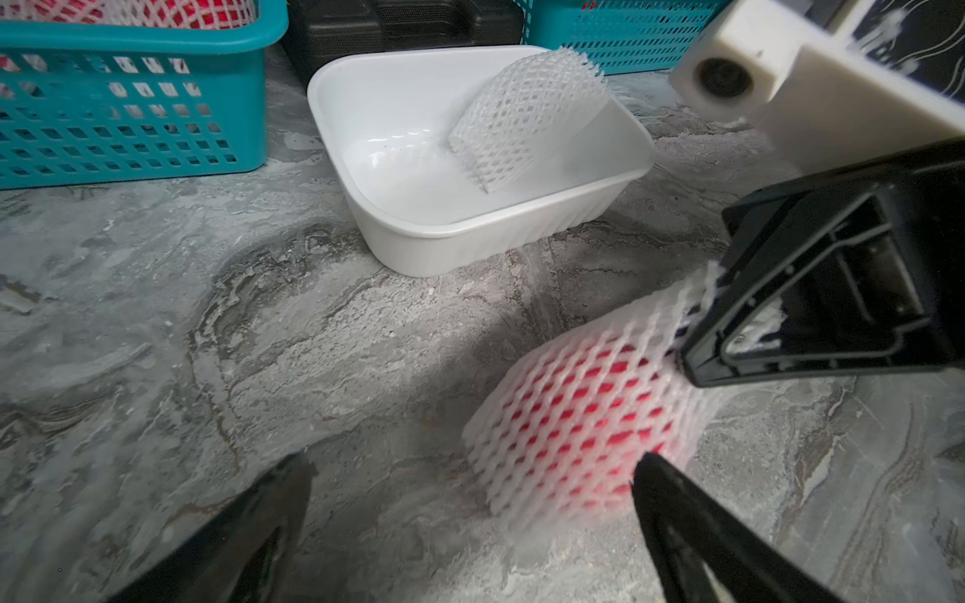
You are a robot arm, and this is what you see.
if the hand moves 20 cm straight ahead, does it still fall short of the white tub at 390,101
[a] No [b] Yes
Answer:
[b]
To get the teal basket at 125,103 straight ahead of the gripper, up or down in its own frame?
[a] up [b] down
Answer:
[a]
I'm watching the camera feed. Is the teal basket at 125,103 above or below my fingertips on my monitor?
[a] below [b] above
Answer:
[b]
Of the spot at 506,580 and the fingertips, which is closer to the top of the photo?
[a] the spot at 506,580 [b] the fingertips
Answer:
[b]
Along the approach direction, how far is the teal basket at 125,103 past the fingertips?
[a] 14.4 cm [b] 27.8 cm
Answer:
[a]
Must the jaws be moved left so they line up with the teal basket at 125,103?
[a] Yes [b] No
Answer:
[a]
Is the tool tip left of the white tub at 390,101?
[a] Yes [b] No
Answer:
[b]
